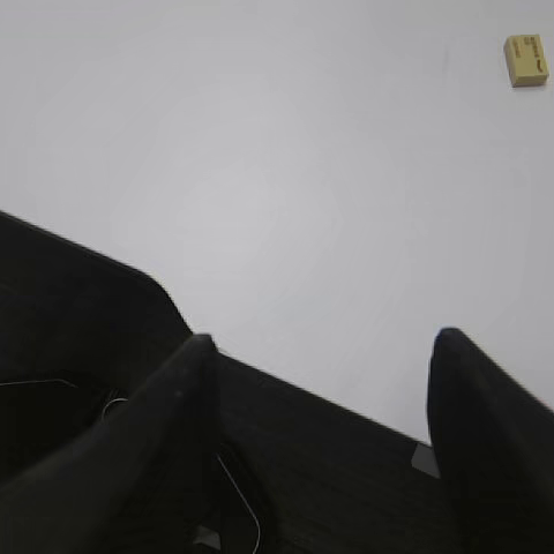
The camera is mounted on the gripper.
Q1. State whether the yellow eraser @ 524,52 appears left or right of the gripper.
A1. right

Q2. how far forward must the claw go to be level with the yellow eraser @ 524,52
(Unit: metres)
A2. 0.283

